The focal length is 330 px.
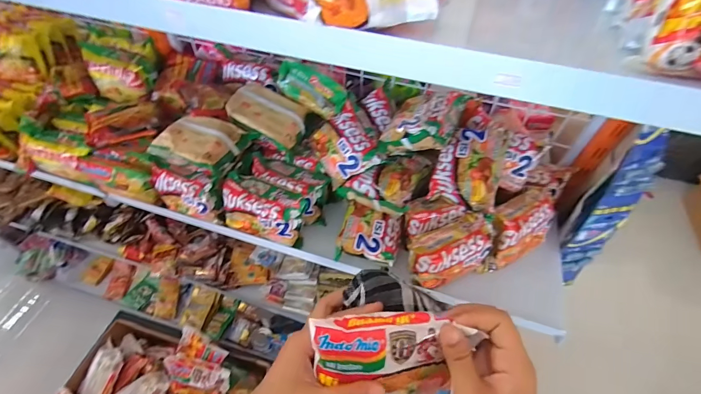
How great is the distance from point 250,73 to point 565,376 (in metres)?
1.752

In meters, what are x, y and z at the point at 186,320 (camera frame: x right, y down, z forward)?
(-0.606, 0.457, 1.241)

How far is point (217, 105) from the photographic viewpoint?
60.7 centimetres

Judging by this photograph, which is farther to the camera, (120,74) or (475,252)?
(120,74)

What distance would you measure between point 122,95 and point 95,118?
0.081 meters

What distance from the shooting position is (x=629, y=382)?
1.312 metres

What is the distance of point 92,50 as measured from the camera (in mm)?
686

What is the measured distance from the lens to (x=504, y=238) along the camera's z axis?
0.549m

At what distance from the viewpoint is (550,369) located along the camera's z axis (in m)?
1.523

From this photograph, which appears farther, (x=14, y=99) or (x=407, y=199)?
(x=14, y=99)

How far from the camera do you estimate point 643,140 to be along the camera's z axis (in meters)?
0.504

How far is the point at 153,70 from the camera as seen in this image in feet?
2.195

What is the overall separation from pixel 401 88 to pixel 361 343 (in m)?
0.521

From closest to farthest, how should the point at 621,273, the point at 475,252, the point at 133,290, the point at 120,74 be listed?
the point at 475,252
the point at 120,74
the point at 133,290
the point at 621,273

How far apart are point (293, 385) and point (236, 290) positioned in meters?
0.736

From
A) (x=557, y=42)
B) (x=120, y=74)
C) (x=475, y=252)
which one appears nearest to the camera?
(x=557, y=42)

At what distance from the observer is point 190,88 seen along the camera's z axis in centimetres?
64.7

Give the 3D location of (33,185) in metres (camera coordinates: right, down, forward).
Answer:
(-1.047, -0.036, 1.104)

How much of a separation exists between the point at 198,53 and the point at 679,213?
7.502ft

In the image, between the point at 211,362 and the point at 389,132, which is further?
the point at 211,362

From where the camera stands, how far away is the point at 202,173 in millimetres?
592

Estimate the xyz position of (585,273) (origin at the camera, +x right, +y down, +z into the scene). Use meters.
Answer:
(1.544, 0.501, 2.202)

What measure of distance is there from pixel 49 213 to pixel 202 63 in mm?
770
